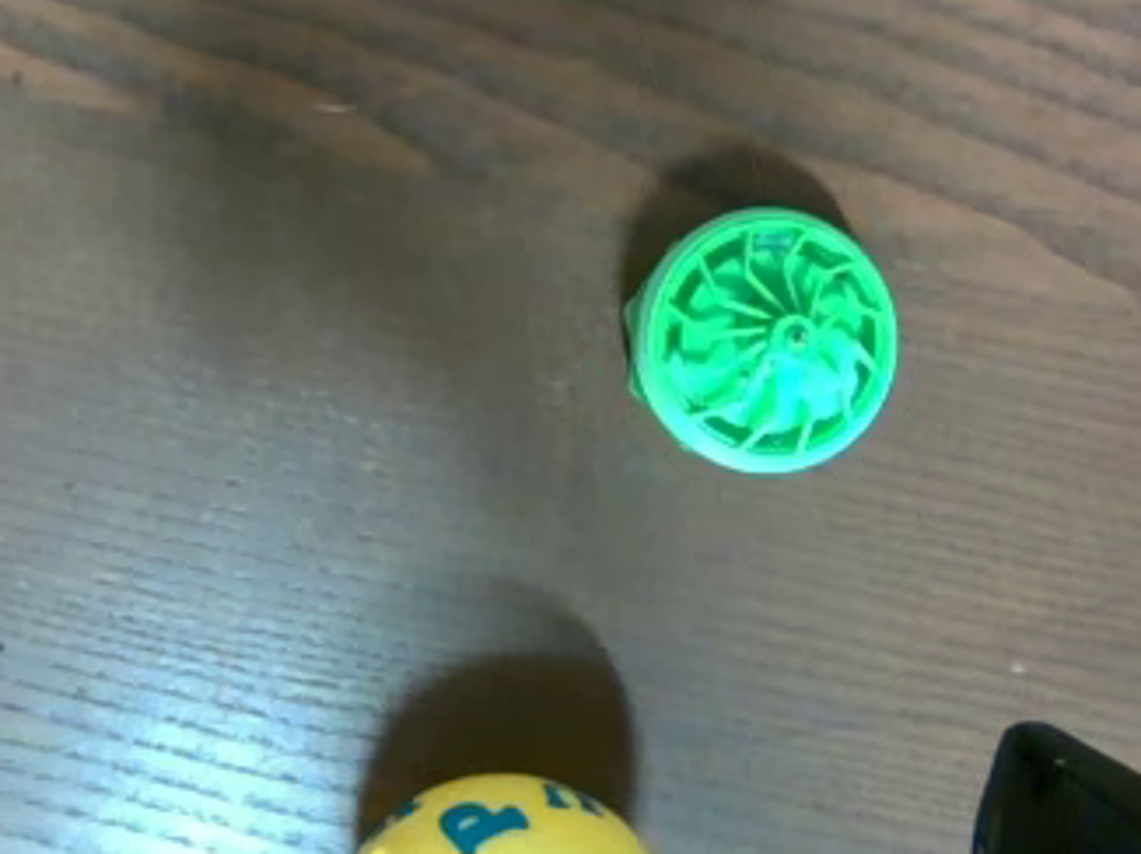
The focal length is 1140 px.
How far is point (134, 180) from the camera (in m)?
0.240
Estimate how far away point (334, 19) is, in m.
0.242
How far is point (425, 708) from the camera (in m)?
0.245
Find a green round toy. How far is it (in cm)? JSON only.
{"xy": [771, 337], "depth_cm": 22.0}
